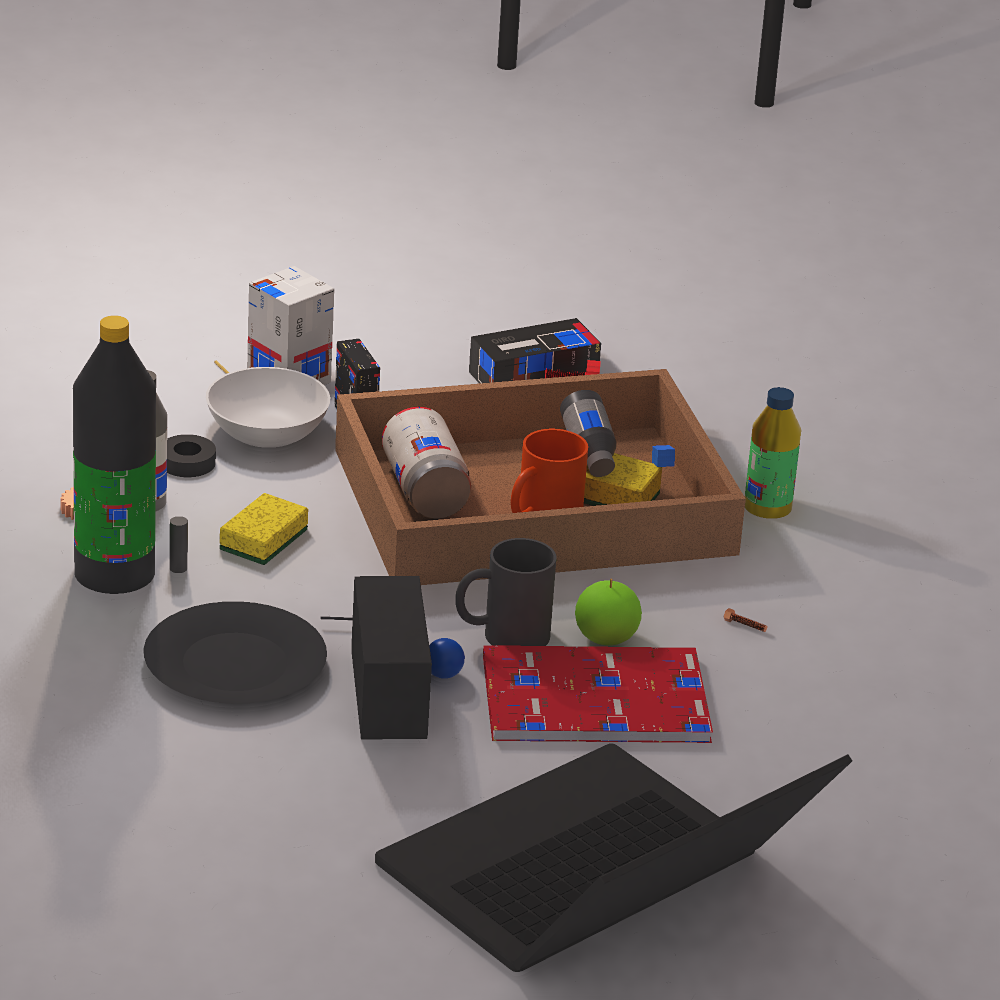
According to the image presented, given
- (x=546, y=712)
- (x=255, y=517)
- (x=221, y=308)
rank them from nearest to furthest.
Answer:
(x=546, y=712), (x=255, y=517), (x=221, y=308)

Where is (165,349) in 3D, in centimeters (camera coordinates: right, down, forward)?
(-41.0, -18.4, 414.8)

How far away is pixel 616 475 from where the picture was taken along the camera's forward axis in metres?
3.873

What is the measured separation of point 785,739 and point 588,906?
513mm

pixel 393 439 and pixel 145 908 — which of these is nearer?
pixel 145 908

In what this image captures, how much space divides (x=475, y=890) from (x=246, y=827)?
24.7 centimetres

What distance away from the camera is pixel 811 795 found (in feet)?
10.606

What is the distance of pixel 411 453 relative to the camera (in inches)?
150.71

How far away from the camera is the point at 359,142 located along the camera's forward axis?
4682 mm

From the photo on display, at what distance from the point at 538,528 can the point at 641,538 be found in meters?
0.123

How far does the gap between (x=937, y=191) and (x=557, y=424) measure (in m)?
0.902

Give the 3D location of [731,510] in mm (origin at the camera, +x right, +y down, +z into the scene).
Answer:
(259, 12, 3782)

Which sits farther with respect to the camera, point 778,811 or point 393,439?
point 393,439

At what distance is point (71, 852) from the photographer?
3.281m

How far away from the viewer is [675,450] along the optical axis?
397.3 cm

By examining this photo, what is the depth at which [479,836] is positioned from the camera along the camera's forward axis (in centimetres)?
332.1

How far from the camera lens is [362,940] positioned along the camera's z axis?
125.67 inches
